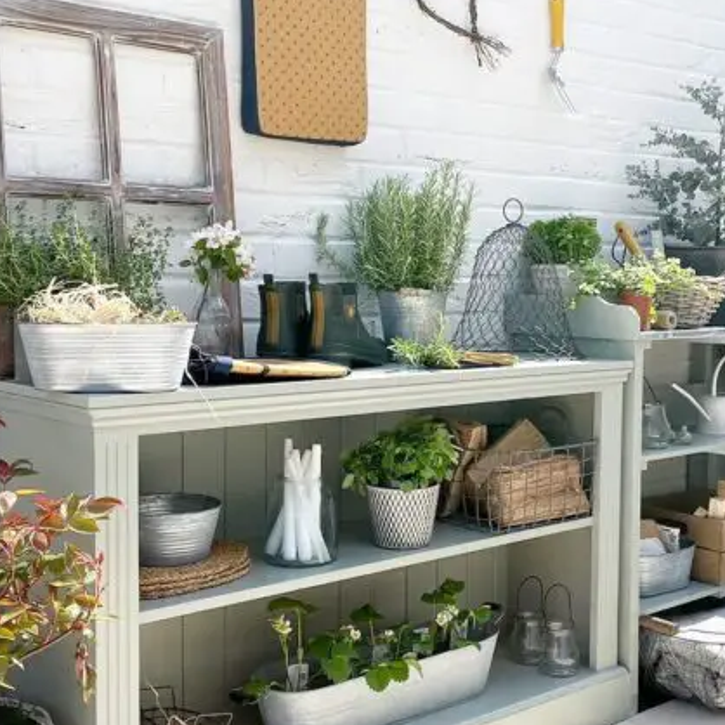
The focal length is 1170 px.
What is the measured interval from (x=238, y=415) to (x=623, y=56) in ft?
6.02

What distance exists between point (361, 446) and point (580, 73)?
1319mm

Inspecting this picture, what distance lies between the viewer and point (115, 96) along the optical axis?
2305mm

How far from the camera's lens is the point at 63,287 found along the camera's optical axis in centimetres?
208

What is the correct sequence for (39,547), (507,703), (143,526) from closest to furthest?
1. (39,547)
2. (143,526)
3. (507,703)

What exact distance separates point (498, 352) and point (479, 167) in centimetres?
57

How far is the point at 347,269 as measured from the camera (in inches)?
103

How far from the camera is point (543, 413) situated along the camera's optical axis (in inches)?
111

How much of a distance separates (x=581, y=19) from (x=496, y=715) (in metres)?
1.85

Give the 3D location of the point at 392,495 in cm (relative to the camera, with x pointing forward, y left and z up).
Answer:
(237, -6, -27)

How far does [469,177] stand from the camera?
293 centimetres

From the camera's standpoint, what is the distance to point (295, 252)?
8.58ft

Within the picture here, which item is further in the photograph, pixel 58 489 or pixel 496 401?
pixel 496 401

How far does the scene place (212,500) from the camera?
2284 mm

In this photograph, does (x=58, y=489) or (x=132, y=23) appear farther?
(x=132, y=23)

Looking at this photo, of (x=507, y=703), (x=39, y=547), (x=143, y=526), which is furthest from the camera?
(x=507, y=703)

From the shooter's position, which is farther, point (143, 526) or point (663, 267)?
point (663, 267)

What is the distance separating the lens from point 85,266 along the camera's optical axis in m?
2.04

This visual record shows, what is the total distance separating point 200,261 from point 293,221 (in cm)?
39

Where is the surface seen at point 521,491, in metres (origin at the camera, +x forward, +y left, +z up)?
(2.54, -0.35, -0.28)

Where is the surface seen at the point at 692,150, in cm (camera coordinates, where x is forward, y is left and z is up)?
(323, -92, 59)

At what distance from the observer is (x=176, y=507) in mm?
2284

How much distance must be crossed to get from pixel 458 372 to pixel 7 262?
880mm
